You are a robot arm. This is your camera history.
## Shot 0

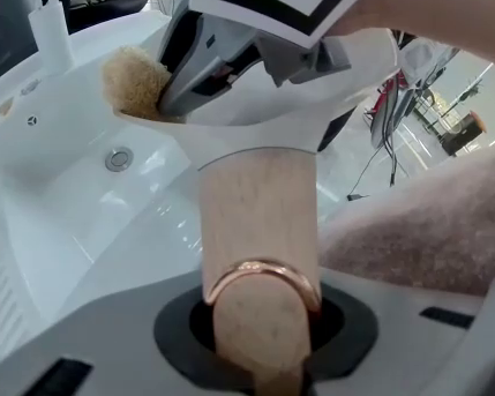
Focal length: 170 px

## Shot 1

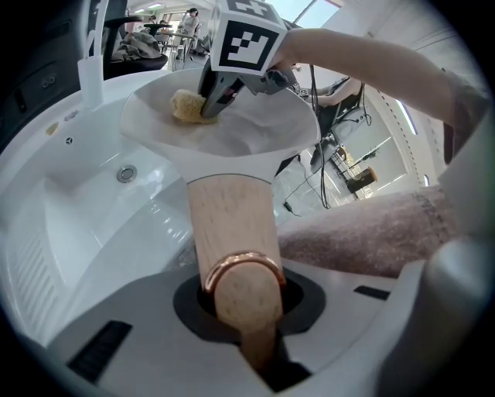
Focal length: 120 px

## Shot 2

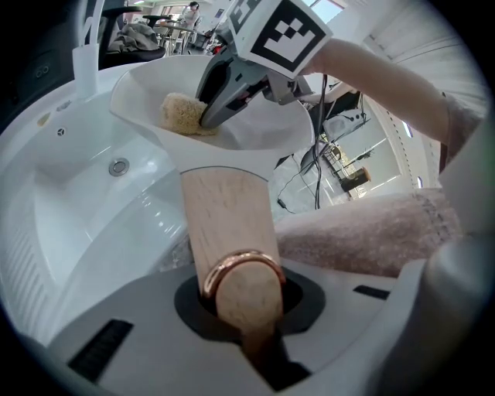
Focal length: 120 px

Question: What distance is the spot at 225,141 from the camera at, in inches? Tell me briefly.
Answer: Its depth is about 7.9 inches.

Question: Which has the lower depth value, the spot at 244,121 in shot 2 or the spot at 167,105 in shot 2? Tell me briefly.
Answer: the spot at 167,105 in shot 2

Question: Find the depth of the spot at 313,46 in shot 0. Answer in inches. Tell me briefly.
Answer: Estimated at 2.6 inches.

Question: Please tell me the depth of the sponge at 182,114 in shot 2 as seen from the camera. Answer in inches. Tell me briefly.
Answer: The sponge at 182,114 in shot 2 sits about 4.8 inches away.

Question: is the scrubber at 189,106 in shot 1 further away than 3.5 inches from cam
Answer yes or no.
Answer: Yes.

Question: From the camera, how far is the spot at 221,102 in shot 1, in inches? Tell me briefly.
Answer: Approximately 6.2 inches.

